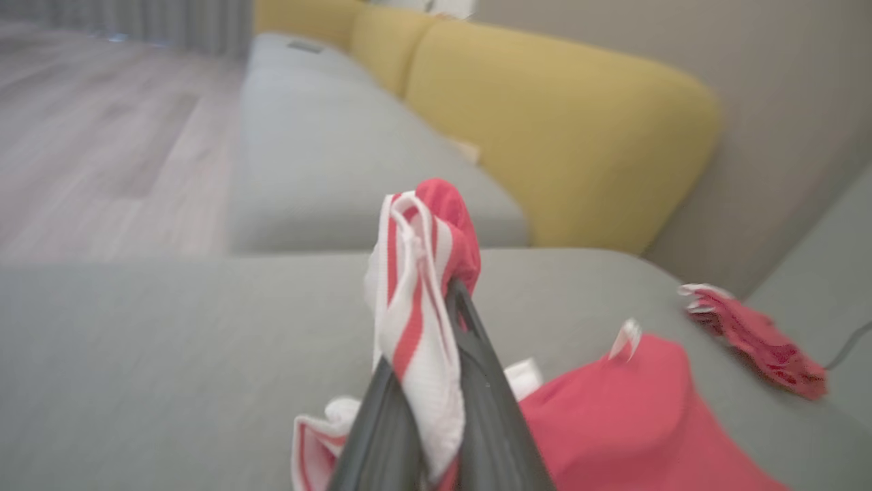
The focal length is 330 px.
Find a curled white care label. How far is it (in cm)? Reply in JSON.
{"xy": [631, 335], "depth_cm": 29.8}
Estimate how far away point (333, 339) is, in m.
0.25
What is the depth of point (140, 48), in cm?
231.5
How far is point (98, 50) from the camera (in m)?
2.04
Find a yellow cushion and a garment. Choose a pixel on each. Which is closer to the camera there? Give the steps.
Yellow cushion: pixel (588, 121), depth ≈ 64.5 cm
Garment: pixel (719, 312), depth ≈ 39.8 cm
Depths: 39.8 < 64.5
Closer to the camera: garment
